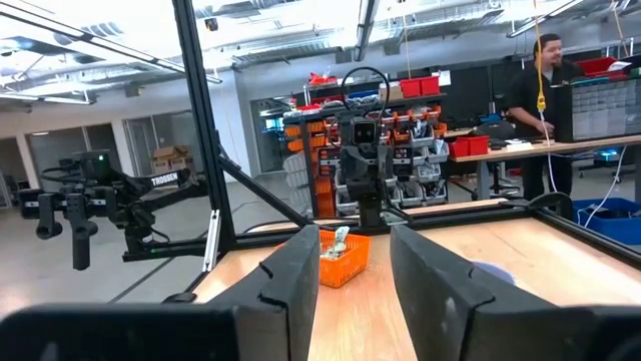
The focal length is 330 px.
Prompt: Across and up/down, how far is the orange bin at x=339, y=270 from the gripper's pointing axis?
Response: To line the gripper up with the orange bin at x=339, y=270 in its own frame, it should move 0.016 metres to the right and 0.264 metres down.

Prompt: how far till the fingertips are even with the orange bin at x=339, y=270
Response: The axial distance from the jaws to the orange bin at x=339, y=270 is 0.351 metres.

